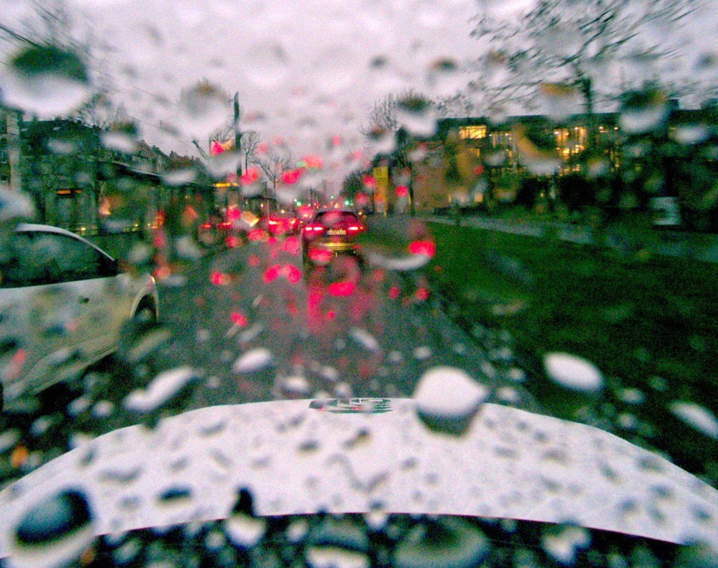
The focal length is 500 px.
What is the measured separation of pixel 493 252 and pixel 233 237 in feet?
49.2

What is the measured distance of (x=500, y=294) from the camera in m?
7.76

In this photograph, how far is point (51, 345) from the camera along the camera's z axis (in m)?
3.77

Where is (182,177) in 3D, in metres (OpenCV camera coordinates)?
(-6.26, -3.72, 17.11)

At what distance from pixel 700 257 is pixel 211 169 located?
779 inches

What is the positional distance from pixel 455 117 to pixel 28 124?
21.9 m

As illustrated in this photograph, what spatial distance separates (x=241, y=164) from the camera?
2854 centimetres

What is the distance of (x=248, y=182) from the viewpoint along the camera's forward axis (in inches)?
1370

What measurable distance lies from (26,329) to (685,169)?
2777 centimetres

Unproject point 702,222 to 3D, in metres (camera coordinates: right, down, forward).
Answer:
(11.64, -2.15, 17.26)

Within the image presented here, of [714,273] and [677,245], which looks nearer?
[714,273]

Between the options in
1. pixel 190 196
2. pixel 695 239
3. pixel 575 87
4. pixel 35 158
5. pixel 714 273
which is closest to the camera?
pixel 714 273

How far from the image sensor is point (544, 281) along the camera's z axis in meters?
8.76

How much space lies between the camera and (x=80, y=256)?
14.0ft

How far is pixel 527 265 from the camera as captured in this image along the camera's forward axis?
426 inches

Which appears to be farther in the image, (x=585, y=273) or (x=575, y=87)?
(x=575, y=87)

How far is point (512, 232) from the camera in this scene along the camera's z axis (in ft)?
67.2

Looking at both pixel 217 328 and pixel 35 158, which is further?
pixel 35 158

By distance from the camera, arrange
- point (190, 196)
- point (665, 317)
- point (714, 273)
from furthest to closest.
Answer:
point (190, 196)
point (714, 273)
point (665, 317)

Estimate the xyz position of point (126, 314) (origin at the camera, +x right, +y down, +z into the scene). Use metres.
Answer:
(-2.25, 0.27, 4.83)

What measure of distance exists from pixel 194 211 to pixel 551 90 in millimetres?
15176

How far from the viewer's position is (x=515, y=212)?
42030 mm

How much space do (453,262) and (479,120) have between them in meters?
13.6
